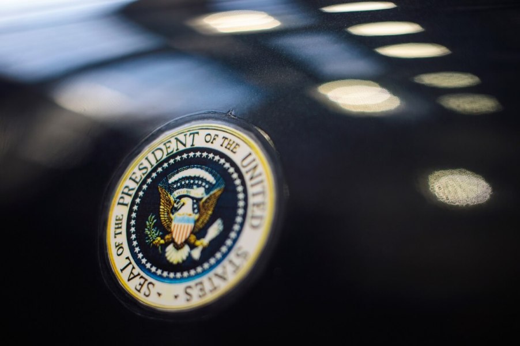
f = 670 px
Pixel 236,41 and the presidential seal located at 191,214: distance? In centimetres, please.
13.7

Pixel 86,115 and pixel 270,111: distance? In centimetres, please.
14.3

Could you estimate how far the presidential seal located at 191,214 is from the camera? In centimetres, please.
39.6

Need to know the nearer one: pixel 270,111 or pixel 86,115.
pixel 270,111

